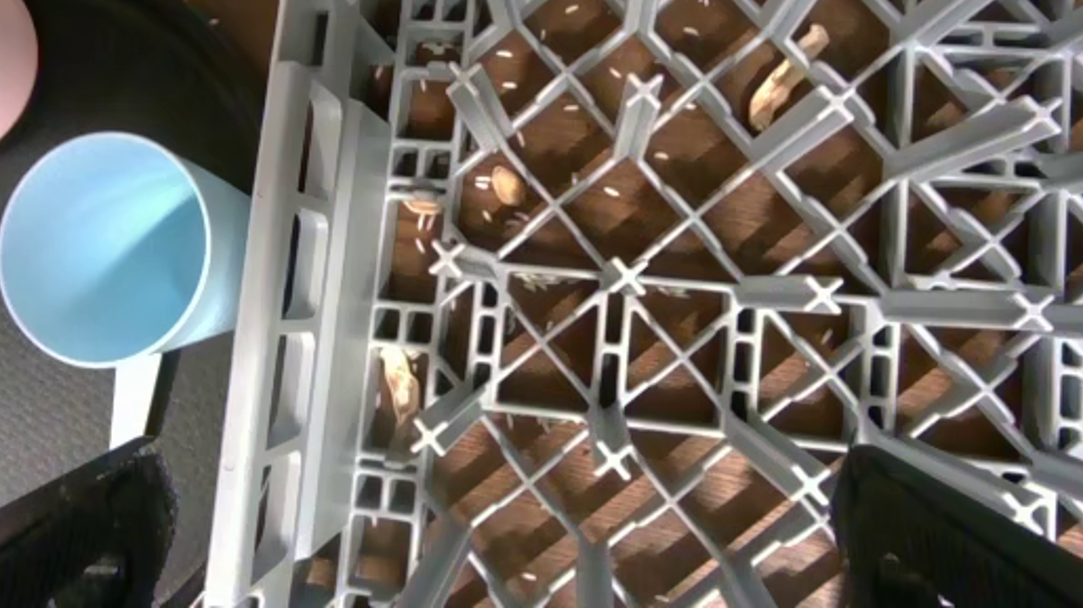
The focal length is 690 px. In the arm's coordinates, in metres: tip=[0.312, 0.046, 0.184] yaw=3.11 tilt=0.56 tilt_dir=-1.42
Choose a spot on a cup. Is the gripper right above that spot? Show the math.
Cup: pixel (101, 251)
Going straight down, the gripper lands at: (549, 371)
Offset right in the image ≈ -0.168 m
Offset up in the image ≈ 0.046 m
Image right, in the arm's axes = (cos(yaw), sin(yaw)) = (cos(3.11), sin(3.11)) = (-1.000, 0.032)
Image up, in the arm's axes = (-sin(yaw), cos(yaw)) = (-0.032, -1.000)
Move = offset right × image right + offset up × image up = -0.168 × (-1.000, 0.032) + 0.046 × (-0.032, -1.000) = (0.167, -0.051) m
Goal = tip + move = (0.312, 0.046) + (0.167, -0.051) = (0.479, -0.005) m
Length of the move = √(0.167² + (-0.051)²) = 0.175 m
Lined up (within 0.02 m)? 0.175 ≥ 0.02, so no
